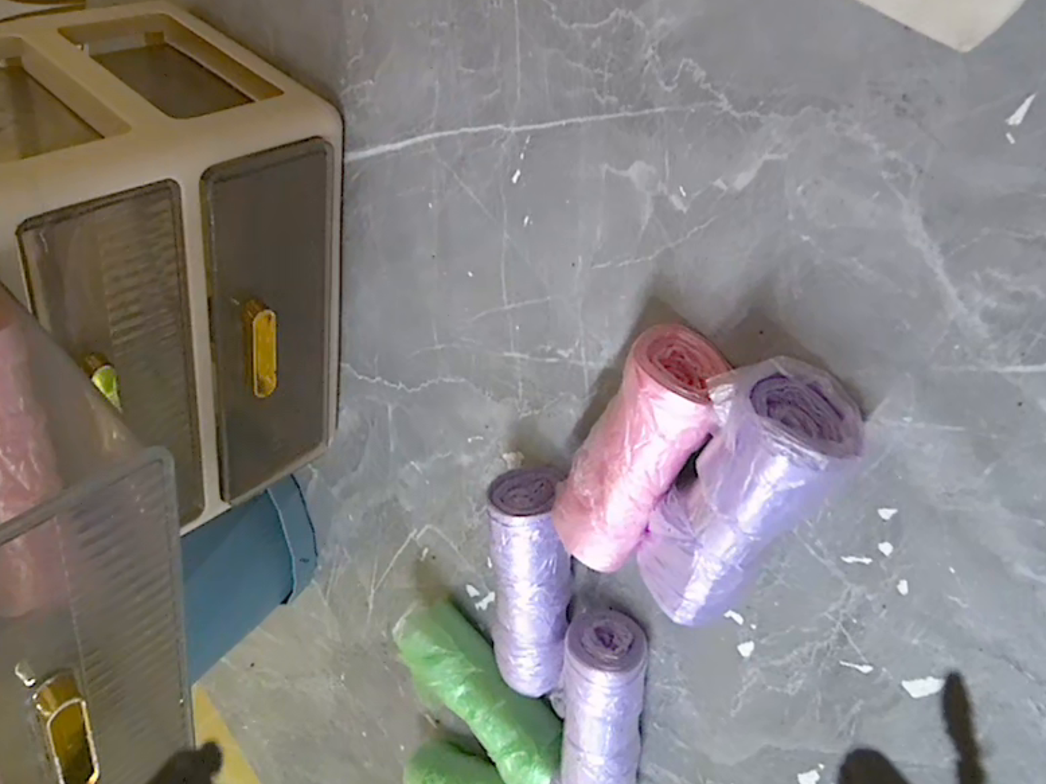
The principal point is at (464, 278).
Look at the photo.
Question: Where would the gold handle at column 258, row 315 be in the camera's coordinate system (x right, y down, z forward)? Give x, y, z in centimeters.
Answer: (-11.7, 1.5, 43.0)

